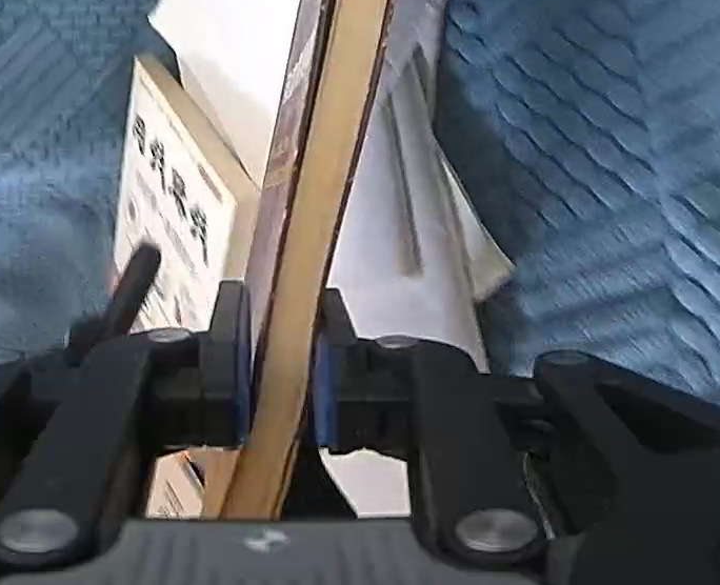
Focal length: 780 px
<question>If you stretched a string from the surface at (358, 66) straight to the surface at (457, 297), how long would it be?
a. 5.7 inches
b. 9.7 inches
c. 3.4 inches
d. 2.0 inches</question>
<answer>a.</answer>
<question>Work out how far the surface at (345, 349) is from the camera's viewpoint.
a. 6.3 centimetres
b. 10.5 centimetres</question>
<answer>b.</answer>
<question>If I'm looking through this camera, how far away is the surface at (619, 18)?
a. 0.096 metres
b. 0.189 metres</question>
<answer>b.</answer>
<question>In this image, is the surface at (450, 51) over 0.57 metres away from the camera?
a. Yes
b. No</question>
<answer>b.</answer>
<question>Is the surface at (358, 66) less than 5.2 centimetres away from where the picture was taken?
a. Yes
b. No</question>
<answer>b.</answer>
